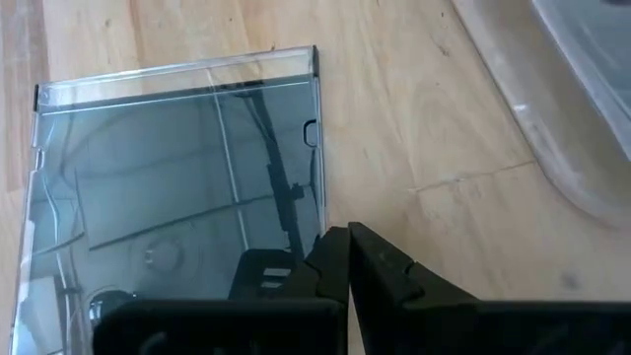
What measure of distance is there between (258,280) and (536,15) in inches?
5.46

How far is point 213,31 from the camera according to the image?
0.434ft

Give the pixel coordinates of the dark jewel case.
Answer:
(177, 187)

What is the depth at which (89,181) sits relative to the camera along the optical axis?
13.2 centimetres

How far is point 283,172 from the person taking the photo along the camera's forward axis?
12.2 centimetres

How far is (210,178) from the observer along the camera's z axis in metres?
0.126

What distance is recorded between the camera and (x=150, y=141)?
13.1 cm

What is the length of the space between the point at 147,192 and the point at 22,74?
0.085 metres

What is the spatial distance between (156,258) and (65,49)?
104 millimetres

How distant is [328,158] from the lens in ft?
0.393

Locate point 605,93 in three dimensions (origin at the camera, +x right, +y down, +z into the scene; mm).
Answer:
(97, -29, 106)

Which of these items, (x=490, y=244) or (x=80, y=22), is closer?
(x=490, y=244)

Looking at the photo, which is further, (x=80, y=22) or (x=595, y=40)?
(x=80, y=22)

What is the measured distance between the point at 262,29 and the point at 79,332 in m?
0.141

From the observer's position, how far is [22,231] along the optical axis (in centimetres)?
13.4

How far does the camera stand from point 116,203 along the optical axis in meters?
0.130

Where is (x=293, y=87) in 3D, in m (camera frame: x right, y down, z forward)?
(-0.009, -0.036, 0.124)

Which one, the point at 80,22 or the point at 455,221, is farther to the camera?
the point at 80,22
